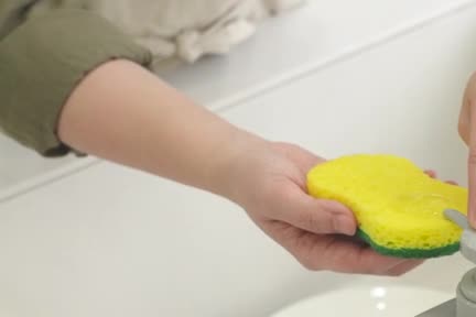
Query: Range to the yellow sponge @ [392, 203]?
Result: Approx. 104.0cm.
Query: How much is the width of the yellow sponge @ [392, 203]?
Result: Approx. 6.1cm.
